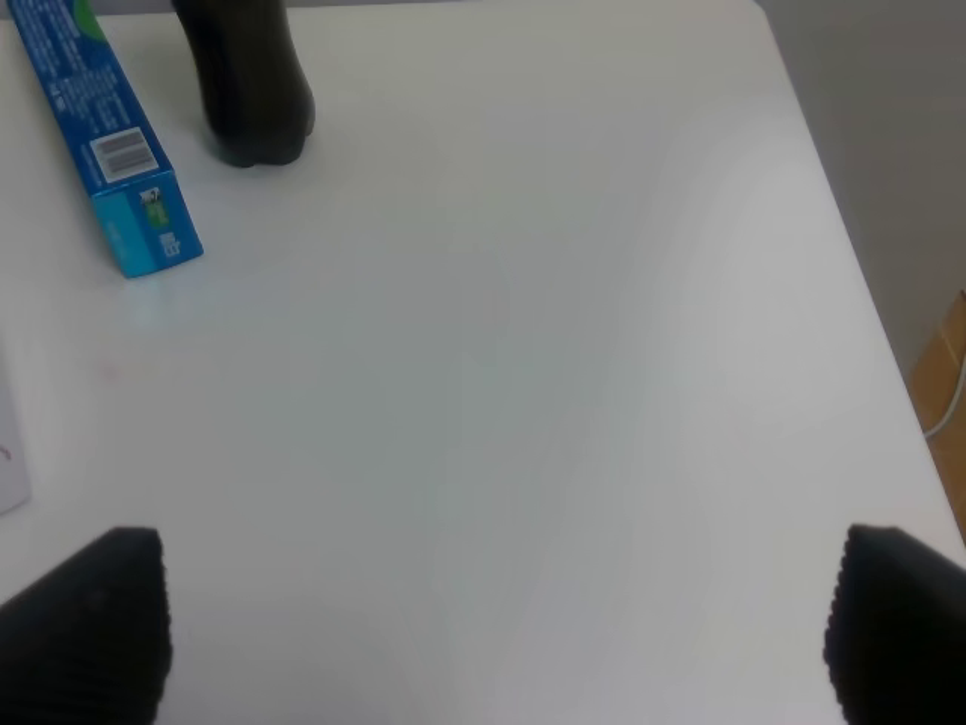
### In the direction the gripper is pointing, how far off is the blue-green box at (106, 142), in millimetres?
approx. 358 mm

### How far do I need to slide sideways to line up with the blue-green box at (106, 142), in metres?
left by 0.186 m

